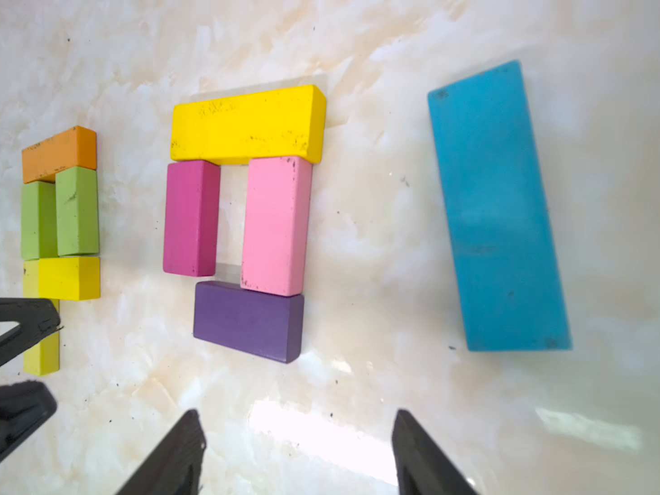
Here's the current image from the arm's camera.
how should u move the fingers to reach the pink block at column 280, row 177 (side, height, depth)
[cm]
1.2 centimeters to the left; 5.8 centimeters up; 8.1 centimeters forward
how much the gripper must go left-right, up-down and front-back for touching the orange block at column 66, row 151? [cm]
18.2 centimeters to the left; 5.5 centimeters up; 17.7 centimeters forward
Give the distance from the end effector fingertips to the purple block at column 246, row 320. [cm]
6.6 centimeters
